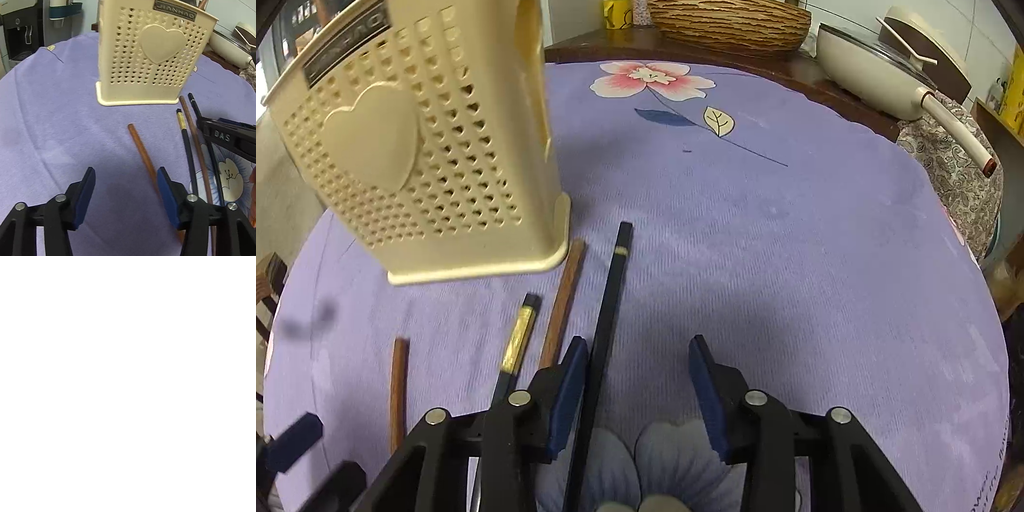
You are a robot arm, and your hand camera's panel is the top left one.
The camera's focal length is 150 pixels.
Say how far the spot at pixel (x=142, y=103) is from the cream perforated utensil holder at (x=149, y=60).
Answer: 0.069 meters
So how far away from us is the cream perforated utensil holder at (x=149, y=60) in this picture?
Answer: 0.159 meters
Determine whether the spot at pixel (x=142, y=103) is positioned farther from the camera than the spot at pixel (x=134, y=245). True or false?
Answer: true
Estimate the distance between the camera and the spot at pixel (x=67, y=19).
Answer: 0.574 meters
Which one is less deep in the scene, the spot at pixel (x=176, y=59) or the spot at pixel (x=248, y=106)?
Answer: the spot at pixel (x=176, y=59)
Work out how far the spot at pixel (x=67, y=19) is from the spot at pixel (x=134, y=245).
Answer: 0.911 meters
